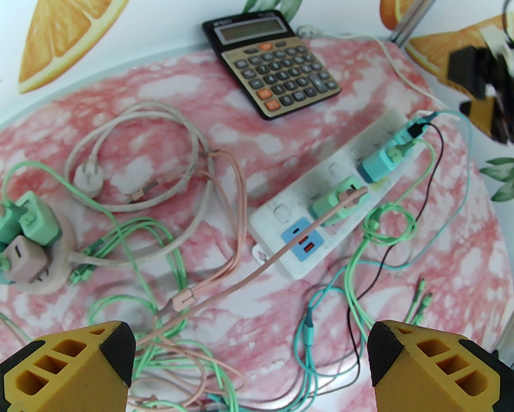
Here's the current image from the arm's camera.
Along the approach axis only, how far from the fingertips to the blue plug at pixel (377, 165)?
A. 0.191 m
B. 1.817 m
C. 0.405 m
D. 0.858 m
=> A
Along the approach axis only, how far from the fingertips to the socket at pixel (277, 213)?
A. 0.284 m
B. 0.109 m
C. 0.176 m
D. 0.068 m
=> C
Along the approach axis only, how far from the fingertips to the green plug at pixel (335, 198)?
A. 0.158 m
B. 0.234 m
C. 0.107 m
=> A
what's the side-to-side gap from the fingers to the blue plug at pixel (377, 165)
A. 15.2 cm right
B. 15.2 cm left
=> A
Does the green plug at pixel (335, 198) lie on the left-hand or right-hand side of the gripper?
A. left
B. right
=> B
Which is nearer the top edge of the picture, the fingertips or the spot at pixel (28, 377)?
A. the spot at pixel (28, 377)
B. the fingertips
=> B
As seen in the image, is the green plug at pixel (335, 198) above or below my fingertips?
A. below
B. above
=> B
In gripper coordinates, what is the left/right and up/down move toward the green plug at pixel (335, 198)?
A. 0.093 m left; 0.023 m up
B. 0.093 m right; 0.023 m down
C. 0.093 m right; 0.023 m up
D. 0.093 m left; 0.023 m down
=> B
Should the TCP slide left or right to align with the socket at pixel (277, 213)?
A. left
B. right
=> B
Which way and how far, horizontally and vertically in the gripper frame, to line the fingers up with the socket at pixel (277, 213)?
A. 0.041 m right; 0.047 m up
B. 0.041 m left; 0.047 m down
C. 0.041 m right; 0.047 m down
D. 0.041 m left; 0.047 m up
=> C
